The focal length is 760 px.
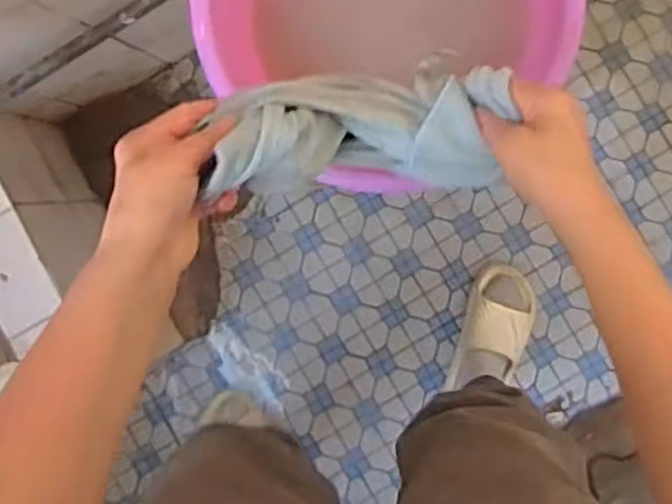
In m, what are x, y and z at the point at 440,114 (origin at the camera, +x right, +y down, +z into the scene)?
(0.072, -0.093, 0.504)

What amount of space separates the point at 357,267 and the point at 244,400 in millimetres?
303

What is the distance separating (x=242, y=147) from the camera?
0.474 m

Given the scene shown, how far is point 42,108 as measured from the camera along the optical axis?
4.071 ft

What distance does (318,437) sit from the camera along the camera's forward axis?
136.1cm

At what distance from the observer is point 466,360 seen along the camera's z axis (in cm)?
126.7

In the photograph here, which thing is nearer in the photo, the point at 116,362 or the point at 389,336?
the point at 116,362

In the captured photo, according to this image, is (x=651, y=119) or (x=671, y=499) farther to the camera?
(x=651, y=119)

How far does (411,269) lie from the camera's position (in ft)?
4.348

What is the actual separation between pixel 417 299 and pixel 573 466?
1.938 feet

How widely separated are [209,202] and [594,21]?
98.2 centimetres

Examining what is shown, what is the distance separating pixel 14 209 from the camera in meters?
1.092

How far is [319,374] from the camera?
1365 mm

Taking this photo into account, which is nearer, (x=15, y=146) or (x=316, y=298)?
(x=15, y=146)

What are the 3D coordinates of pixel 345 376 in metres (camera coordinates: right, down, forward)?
(0.022, 0.211, 1.358)

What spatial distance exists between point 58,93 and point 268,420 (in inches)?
25.49

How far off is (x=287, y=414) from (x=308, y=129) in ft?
3.110

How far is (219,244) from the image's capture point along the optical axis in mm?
1364

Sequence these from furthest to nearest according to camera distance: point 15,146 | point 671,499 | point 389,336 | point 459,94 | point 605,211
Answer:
1. point 389,336
2. point 15,146
3. point 459,94
4. point 605,211
5. point 671,499

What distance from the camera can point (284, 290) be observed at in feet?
4.485

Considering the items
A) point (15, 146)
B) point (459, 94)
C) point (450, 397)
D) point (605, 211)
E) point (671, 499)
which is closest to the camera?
point (671, 499)

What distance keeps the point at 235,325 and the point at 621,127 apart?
2.490 feet

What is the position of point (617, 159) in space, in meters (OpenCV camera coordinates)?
(0.488, -0.159, 1.255)
